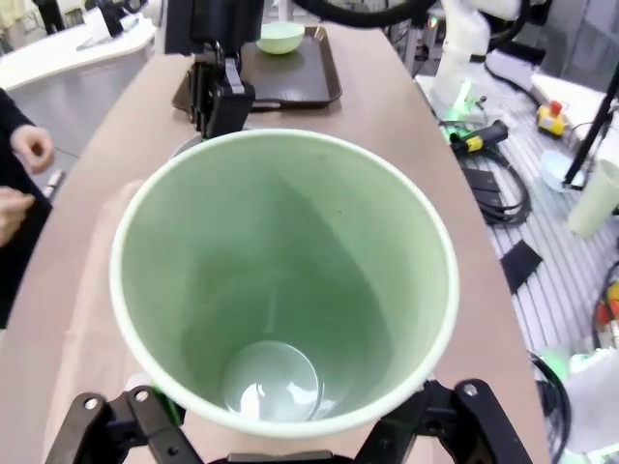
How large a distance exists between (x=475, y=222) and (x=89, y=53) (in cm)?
119.4

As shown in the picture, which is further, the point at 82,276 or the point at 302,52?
the point at 302,52

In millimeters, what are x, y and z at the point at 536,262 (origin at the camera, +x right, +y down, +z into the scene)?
(408, 41, 519)

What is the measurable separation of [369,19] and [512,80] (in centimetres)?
87.7

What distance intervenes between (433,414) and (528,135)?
95.1 cm

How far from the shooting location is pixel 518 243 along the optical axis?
1.807ft

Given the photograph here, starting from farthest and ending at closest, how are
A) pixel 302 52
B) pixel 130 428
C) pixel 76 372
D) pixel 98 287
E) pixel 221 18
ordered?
pixel 302 52 → pixel 98 287 → pixel 76 372 → pixel 221 18 → pixel 130 428

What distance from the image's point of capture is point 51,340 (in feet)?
1.00

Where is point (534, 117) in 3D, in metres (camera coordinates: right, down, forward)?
(0.692, -0.363, 0.843)

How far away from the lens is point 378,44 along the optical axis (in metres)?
0.75

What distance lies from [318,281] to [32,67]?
145.0cm

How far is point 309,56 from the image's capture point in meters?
0.68

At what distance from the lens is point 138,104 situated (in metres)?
0.59

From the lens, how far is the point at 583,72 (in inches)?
99.98

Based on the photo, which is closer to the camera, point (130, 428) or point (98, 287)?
point (130, 428)

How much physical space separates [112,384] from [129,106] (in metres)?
0.53

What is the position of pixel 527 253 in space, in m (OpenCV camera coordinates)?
(0.397, 0.026, 0.532)

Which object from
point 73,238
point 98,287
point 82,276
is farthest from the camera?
point 73,238

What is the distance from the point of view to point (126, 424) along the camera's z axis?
0.09m

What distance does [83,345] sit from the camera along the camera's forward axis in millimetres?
281

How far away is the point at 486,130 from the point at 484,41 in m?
0.23

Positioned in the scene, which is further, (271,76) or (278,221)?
(271,76)

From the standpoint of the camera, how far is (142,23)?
3.343 ft
